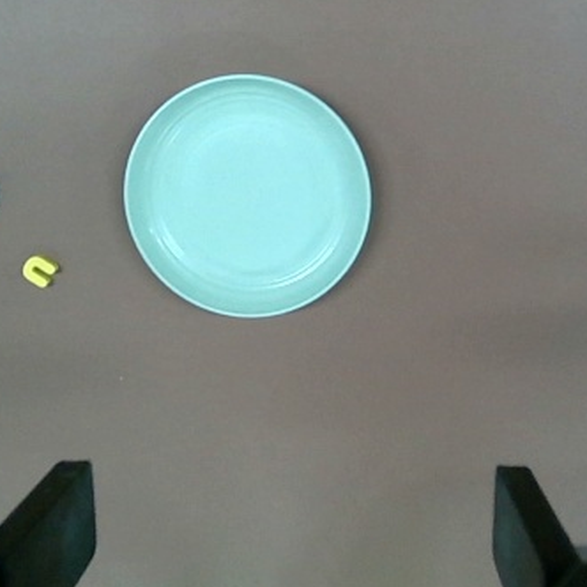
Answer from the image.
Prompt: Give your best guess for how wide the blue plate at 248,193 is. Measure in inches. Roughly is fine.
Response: The blue plate at 248,193: about 8 in.

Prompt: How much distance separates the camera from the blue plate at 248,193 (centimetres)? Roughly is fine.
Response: The blue plate at 248,193 sits about 57 cm away.

